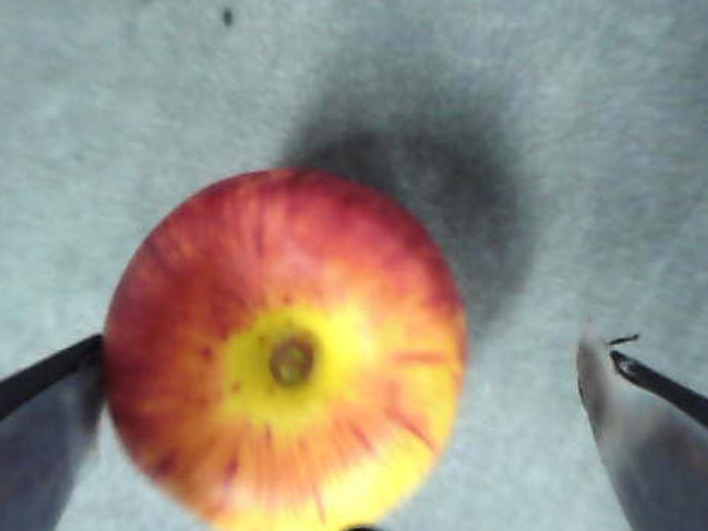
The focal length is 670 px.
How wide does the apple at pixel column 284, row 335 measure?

6.5 centimeters

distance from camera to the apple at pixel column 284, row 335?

11.7 centimeters

